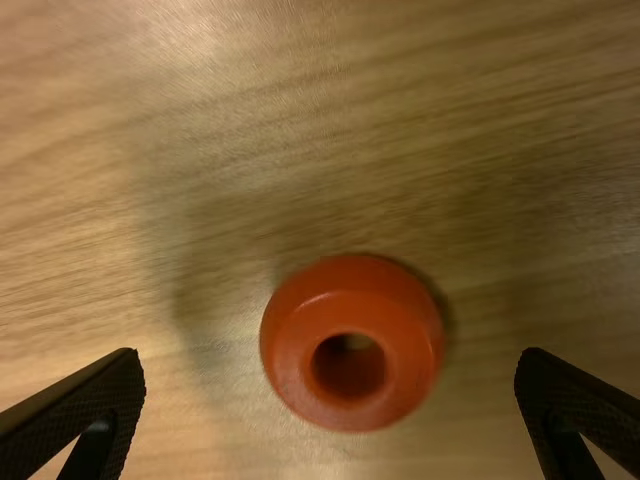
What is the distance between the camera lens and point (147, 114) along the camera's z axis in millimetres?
91

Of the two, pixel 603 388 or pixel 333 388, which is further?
pixel 333 388

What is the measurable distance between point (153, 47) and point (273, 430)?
0.354 ft

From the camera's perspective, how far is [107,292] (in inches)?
4.20

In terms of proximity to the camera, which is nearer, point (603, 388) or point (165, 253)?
point (603, 388)

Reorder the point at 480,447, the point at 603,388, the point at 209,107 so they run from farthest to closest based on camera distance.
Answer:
the point at 480,447 > the point at 209,107 > the point at 603,388

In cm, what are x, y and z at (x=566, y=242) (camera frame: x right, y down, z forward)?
(5.9, 0.1, 9.4)

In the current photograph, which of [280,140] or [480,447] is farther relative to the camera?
[480,447]

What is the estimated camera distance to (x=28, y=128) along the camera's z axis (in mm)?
94

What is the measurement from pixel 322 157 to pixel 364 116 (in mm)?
13

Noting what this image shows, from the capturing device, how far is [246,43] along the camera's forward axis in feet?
0.280

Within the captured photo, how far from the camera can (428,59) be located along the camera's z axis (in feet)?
0.276

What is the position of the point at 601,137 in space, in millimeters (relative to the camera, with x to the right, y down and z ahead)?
(62, -22, 87)

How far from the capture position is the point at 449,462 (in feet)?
0.383

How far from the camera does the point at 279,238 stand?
9.9cm

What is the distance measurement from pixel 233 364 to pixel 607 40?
118 mm

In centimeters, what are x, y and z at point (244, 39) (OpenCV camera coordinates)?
(-1.7, -4.3, 8.5)

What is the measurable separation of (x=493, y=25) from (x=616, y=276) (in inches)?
2.65

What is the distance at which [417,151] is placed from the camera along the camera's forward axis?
9.0 centimetres

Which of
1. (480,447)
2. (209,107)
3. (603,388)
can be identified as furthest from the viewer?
(480,447)

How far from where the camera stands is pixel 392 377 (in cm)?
8.7

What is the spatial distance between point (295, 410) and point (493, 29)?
9.5 cm
